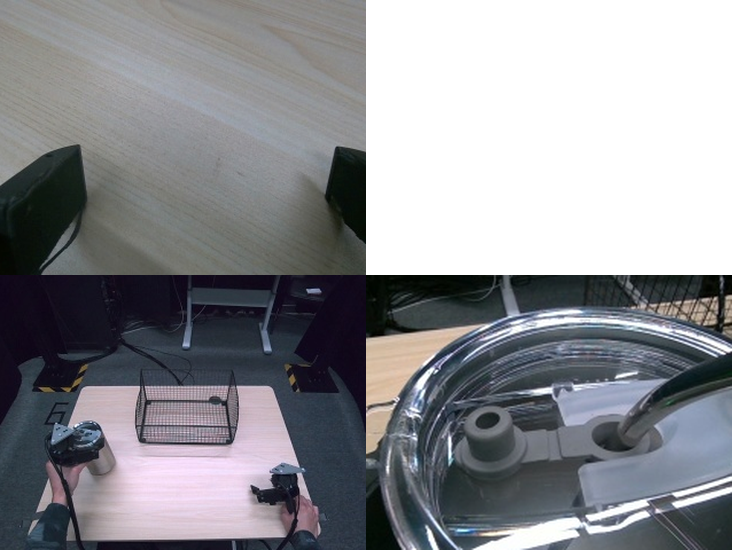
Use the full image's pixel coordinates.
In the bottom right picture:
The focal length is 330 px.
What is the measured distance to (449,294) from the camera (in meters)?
2.003

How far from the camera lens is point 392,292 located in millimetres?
1998

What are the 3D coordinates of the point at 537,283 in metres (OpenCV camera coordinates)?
(-0.068, -0.805, 2.111)

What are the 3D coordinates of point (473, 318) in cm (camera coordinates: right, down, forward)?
(-39.7, -49.5, 179.5)

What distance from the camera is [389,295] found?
75.54 inches

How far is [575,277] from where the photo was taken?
219.8cm

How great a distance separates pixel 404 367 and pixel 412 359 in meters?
0.015

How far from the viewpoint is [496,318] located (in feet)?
5.913

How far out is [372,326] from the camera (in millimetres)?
1528

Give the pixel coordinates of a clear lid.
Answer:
[492, 547]

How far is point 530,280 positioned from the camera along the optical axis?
84.50 inches

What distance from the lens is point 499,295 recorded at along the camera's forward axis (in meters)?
1.993
